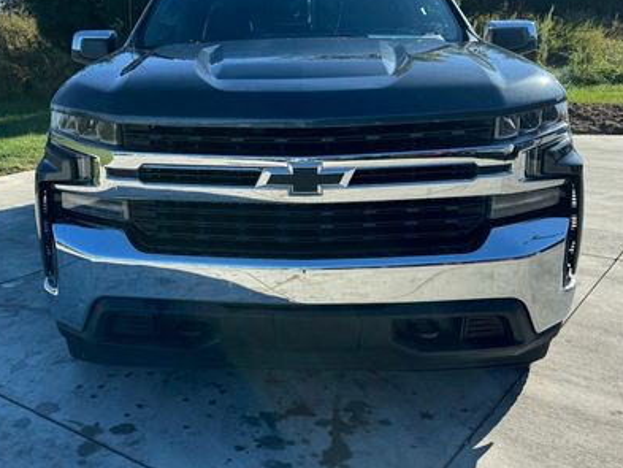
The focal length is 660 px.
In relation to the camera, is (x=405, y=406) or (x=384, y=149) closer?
(x=384, y=149)

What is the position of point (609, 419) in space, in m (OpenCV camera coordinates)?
(1.15, 0.71, 2.71)

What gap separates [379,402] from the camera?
2741 mm

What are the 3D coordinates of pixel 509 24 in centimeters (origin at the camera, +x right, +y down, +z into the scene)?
(105, -112, 356)

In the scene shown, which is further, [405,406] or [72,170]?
[405,406]

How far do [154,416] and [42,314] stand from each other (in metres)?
1.22

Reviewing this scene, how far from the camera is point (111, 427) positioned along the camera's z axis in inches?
98.9

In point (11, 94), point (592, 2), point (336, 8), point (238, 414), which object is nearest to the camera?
point (238, 414)

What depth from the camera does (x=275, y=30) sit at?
332 centimetres

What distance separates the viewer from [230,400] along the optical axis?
8.93 feet

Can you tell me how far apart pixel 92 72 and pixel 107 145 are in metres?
0.56

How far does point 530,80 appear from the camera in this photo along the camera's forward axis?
236cm

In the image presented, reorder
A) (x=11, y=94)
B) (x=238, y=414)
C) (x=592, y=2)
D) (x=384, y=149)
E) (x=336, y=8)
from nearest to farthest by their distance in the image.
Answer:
(x=384, y=149) → (x=238, y=414) → (x=336, y=8) → (x=11, y=94) → (x=592, y=2)

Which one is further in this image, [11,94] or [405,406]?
[11,94]

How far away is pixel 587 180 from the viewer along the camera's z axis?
6739mm

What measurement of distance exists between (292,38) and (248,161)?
1.15 m

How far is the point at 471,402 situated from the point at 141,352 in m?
1.34

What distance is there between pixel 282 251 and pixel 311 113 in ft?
1.52

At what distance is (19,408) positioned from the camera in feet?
8.57

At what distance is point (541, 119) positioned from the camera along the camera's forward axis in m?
2.27

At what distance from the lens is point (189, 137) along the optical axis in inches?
83.0

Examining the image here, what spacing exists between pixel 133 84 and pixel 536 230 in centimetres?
145

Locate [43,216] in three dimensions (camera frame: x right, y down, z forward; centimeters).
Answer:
(-98, -6, 237)
